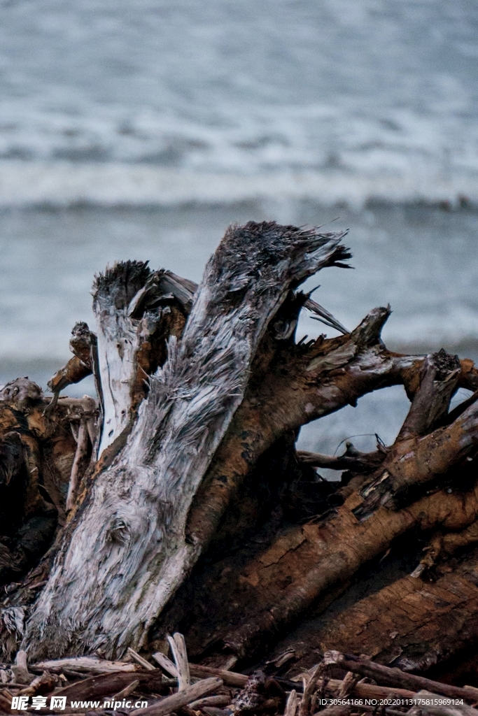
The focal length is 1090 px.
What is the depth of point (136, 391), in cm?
251.9
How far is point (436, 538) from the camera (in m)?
2.427
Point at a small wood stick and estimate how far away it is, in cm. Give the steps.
Position in the image: (77, 464)
Edge pixels: (67, 511), (85, 421)
Size in pixels = √((85 − 67)² + (511 − 421)²) = 92 px
True size ≈ 22.8 cm
Distance from the camera = focal length × true size ÷ size in pixels = 1090 × 22.8 ÷ 92 = 270.1 cm
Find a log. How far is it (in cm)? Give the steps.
Position in the image: (164, 440)
Edge pixels: (67, 652), (261, 226)
Size in pixels = √((261 − 67)² + (652 − 226)²) = 468 px
True size ≈ 101.2 cm
Distance from the camera = focal length × true size ÷ size in pixels = 1090 × 101.2 ÷ 468 = 235.7 cm
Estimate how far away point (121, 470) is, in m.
2.343
